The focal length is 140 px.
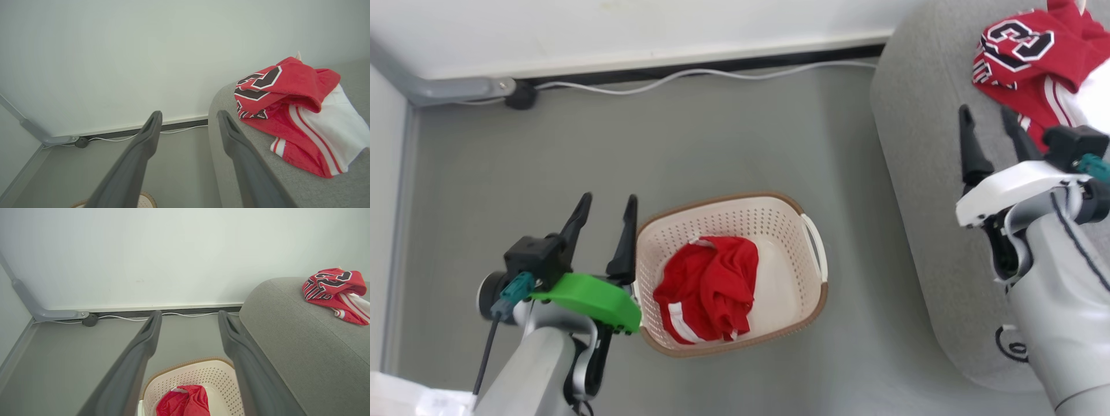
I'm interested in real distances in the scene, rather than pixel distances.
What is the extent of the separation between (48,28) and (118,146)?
1.627 ft

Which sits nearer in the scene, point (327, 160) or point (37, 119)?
point (327, 160)

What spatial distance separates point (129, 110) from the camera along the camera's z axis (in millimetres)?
609

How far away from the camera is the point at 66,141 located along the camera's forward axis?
0.65 m

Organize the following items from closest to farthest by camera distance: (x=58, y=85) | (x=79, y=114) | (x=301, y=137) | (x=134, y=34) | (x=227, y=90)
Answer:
(x=301, y=137)
(x=227, y=90)
(x=134, y=34)
(x=58, y=85)
(x=79, y=114)

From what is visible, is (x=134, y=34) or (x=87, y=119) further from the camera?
(x=87, y=119)

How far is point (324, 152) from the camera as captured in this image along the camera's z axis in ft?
0.52

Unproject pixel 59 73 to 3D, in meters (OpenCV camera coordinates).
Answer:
(-0.446, -0.106, 0.492)

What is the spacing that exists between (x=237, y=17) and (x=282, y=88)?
0.33 metres

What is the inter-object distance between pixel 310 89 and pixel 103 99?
0.62m

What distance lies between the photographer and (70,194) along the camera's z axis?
0.50 meters

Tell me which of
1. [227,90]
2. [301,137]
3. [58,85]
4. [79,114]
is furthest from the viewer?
[79,114]

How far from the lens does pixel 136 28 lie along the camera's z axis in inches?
16.33

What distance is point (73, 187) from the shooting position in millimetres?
525

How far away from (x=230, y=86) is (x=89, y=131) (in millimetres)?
668

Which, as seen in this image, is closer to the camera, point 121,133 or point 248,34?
point 248,34

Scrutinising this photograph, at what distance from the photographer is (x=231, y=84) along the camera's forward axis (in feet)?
1.25

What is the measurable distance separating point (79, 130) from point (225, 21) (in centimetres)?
76.4

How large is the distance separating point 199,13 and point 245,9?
0.420 feet

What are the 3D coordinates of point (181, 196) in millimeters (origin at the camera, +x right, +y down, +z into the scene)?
(-10, 299, 452)

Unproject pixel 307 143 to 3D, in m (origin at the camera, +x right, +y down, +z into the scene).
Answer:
(0.151, 0.049, 0.172)

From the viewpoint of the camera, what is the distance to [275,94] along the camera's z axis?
17.7cm

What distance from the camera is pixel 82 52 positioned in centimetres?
45.4
